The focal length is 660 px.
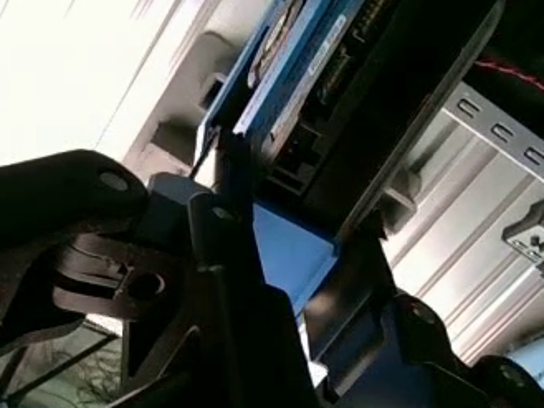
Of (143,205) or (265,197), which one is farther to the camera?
(265,197)

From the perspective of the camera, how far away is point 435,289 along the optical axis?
0.570 m

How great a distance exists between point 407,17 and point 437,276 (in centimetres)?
45.2

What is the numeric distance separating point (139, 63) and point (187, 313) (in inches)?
16.40

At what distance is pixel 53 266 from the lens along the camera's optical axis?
0.338 ft

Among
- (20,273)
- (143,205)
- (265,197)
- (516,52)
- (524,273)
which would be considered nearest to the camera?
(20,273)

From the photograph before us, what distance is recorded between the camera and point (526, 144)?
330mm

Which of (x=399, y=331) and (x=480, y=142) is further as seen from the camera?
(x=480, y=142)

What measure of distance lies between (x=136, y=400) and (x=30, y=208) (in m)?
0.032

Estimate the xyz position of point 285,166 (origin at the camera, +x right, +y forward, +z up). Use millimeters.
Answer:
(3, 147, 8)

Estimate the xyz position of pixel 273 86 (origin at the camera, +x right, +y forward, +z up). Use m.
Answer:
(0.000, 0.151, 0.026)

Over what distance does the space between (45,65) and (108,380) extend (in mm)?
1320

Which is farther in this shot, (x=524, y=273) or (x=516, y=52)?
(x=524, y=273)

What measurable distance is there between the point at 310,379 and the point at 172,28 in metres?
0.424

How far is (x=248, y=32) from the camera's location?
47.7cm

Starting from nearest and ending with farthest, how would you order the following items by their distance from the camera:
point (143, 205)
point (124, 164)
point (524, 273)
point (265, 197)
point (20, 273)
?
point (20, 273), point (143, 205), point (265, 197), point (124, 164), point (524, 273)

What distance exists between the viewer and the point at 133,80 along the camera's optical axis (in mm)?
492

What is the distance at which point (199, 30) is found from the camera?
1.564ft

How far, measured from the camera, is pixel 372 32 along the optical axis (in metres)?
0.140

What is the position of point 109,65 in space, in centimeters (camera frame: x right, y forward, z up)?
(-12.0, 48.7, 10.2)

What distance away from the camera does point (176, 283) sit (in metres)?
0.112

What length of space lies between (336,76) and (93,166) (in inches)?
2.34

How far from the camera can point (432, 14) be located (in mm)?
139
